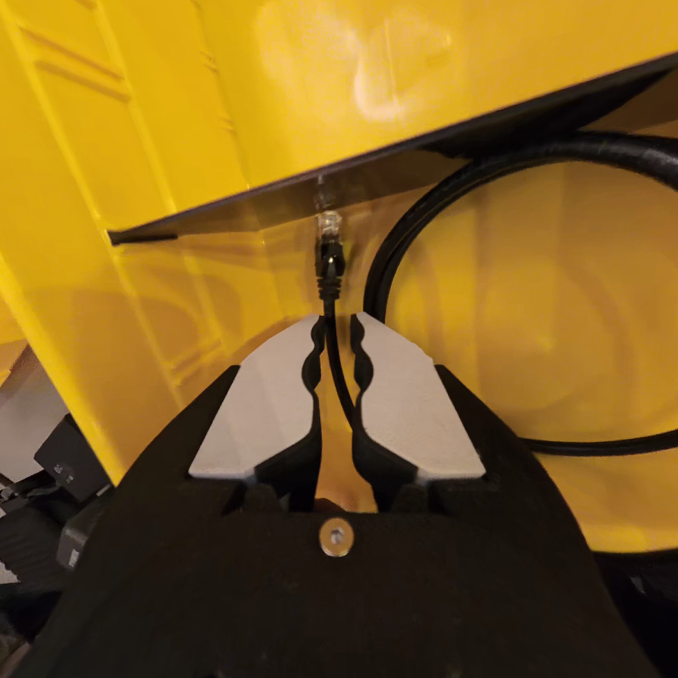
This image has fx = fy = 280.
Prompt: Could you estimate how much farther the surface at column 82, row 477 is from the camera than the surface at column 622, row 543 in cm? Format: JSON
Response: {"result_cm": 17.1}

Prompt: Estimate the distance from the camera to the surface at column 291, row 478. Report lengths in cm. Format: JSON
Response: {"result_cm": 7.0}

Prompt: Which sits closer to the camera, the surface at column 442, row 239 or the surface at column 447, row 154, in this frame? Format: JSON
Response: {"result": "surface at column 447, row 154"}

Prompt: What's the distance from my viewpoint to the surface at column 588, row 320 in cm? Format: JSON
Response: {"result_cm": 12.6}

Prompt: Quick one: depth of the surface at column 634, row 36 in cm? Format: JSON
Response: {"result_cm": 9.3}

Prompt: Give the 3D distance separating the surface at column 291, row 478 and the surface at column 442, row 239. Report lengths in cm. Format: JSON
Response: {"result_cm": 11.6}

